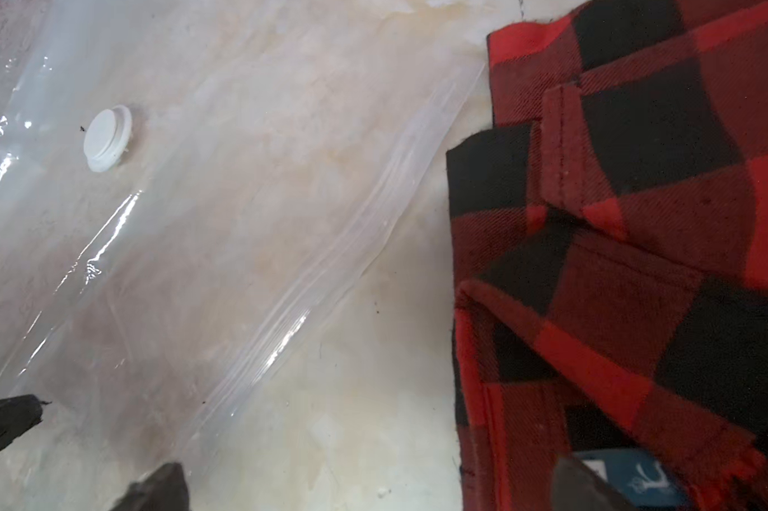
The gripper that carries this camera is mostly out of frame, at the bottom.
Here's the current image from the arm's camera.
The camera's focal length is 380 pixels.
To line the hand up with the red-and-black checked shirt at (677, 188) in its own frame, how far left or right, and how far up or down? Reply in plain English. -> The in-plane displacement from the gripper axis to the red-and-black checked shirt at (677, 188) amounts to 101 millimeters to the right and 58 millimeters up.
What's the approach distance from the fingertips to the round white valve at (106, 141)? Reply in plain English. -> Approximately 267 millimeters.
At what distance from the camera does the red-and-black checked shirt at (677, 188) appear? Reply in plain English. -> Close to 123 millimeters.
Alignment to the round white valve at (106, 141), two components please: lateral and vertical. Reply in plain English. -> Go 219 millimeters to the left and 43 millimeters up.
